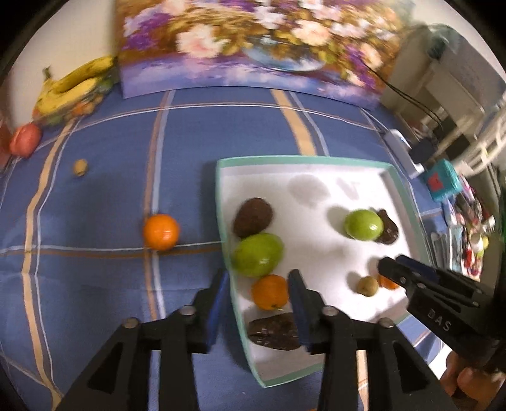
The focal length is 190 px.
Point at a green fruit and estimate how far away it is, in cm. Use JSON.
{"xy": [258, 254], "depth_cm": 16.3}
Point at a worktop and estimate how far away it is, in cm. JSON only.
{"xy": [95, 205], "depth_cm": 17.7}
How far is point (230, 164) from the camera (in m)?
0.204
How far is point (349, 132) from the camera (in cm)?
31.3
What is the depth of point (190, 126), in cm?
24.1
